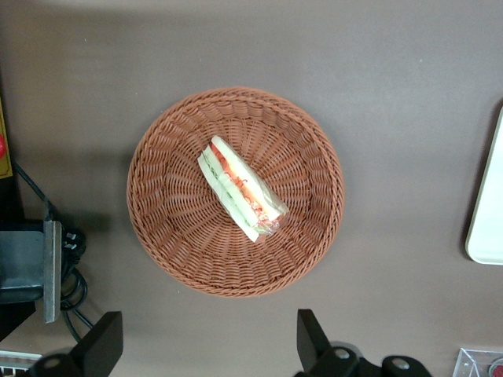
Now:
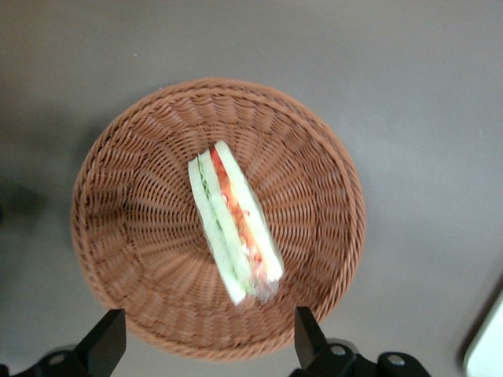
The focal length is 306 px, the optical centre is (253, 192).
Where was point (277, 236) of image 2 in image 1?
[279, 192]
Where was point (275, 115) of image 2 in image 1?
[247, 105]
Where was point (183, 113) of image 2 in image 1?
[182, 125]
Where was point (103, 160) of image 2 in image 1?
[139, 175]
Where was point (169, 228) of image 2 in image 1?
[199, 210]
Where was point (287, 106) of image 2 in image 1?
[252, 96]
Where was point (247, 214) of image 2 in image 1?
[246, 181]
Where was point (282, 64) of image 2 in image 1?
[243, 62]
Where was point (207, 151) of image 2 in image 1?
[207, 146]
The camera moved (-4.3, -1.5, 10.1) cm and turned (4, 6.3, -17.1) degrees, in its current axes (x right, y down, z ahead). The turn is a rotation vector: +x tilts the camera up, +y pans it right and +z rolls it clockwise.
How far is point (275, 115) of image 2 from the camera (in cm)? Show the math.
In image 1: (247, 105)
Lens distortion: small
Without the rotation = (247, 105) rotated by (-4, -6.3, 17.1) degrees = (236, 124)
Disparity in x = 236 - 275 = -39 px
Pixels from centre = 236 - 253 = -17 px
Depth = (focal length * move right - pixels from centre * move ahead) / disparity = (306 * (-4.3) - (-17) * 10.1) / (-39) = (-1315.8 - (-171.7)) / (-39) = -1144.1 / (-39) = 29.3 cm
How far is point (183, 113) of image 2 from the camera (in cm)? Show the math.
In image 1: (182, 125)
Lens distortion: small
Without the rotation = (182, 125) rotated by (-4, -6.3, 17.1) degrees = (168, 122)
Disparity in x = 168 - 183 = -15 px
Pixels from centre = 168 - 253 = -85 px
Depth = (focal length * move right - pixels from centre * move ahead) / disparity = (306 * (-4.3) - (-85) * 10.1) / (-15) = (-1315.8 - (-858.5)) / (-15) = -457.3 / (-15) = 30.5 cm
